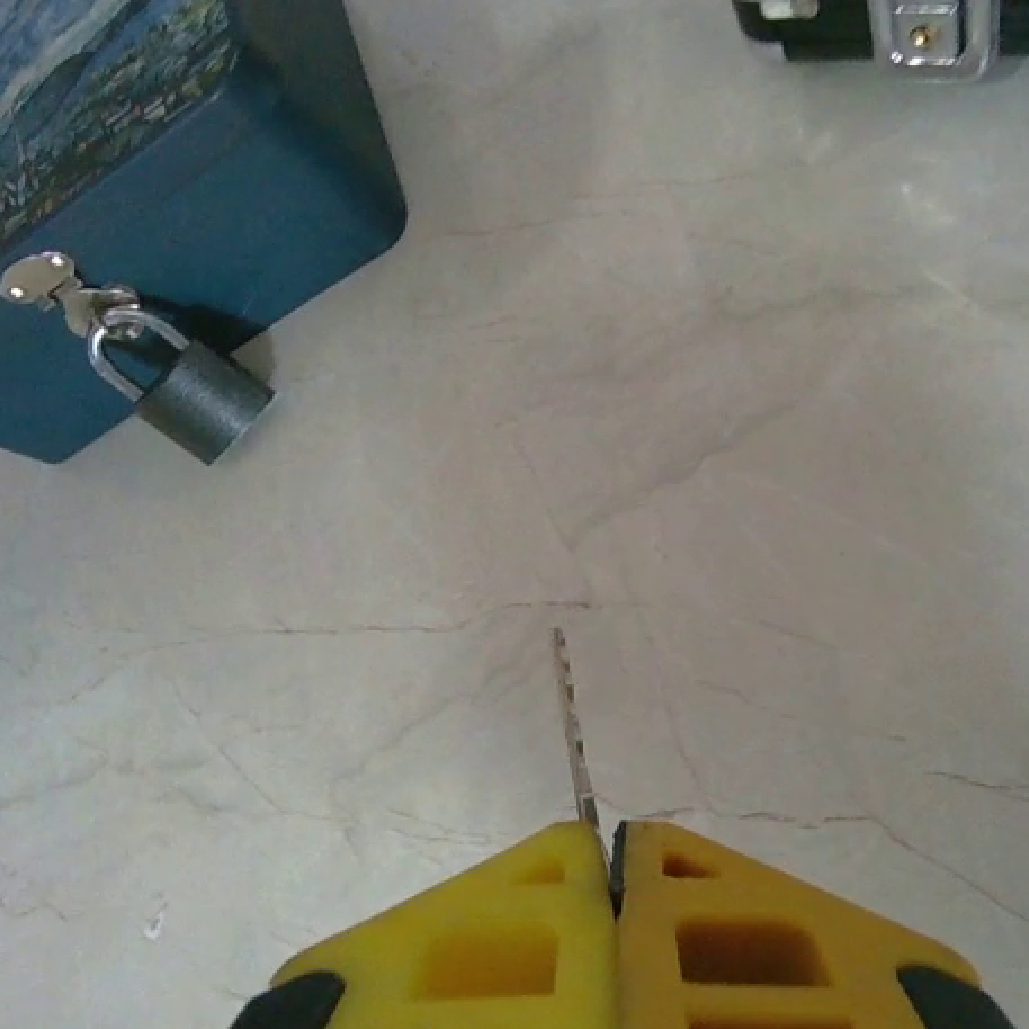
How wide should I open the fingers to get around the tiny grey padlock @ <203, 404>? Report lengths in centimetres. Answer in JSON.
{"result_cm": 2.8}
How far does the tiny grey padlock @ <203, 404> lie from the point of view of this shot? Report lengths in centimetres. Answer in JSON.
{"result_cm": 26.6}
